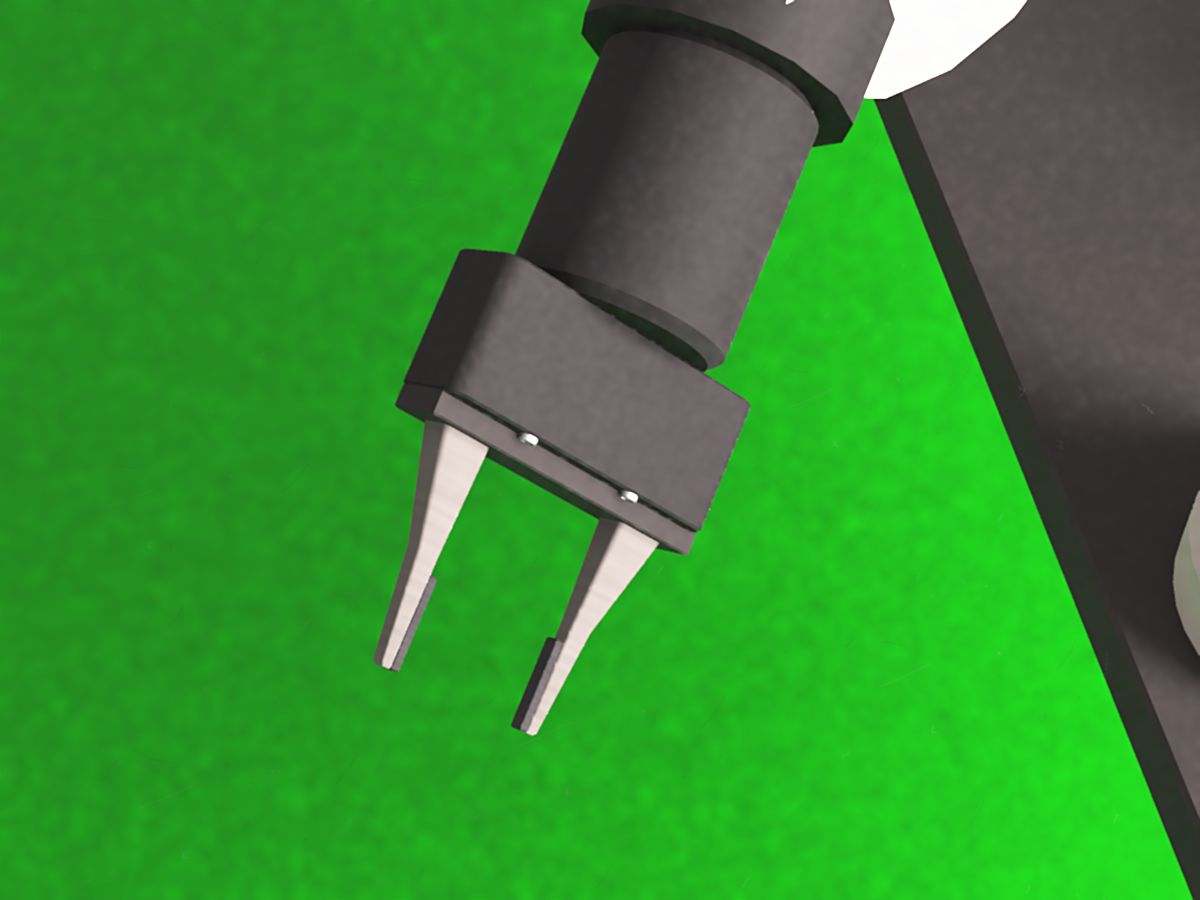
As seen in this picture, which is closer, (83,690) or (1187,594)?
(1187,594)

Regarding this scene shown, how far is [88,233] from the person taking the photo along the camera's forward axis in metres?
2.26

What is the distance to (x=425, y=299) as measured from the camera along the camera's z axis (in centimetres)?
221.9

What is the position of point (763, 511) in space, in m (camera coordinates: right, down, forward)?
(0.141, 0.053, 2.076)

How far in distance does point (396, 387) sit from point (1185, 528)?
4.389 feet

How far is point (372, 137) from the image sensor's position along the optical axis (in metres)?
2.35

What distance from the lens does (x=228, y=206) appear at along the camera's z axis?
2.29 m

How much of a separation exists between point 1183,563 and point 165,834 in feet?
3.84

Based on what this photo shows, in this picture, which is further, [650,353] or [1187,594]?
[1187,594]

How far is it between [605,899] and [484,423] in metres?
1.34

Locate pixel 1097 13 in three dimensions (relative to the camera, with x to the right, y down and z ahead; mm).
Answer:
(222, -195, 1075)

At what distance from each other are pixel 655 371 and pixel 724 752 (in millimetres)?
1384

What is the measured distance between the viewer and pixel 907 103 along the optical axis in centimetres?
103.6

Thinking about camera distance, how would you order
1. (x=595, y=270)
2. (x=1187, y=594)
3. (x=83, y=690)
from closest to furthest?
(x=595, y=270) → (x=1187, y=594) → (x=83, y=690)

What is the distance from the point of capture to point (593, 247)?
0.55 meters

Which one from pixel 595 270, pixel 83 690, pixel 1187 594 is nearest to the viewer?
pixel 595 270

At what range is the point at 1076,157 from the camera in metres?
1.02

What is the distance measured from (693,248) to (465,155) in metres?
1.81

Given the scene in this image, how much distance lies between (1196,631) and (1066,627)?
1171 millimetres

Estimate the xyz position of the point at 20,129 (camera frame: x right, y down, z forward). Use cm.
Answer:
(-56.4, -31.2, 234.5)

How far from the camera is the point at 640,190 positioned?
1.808 feet

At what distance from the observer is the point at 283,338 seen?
7.171ft
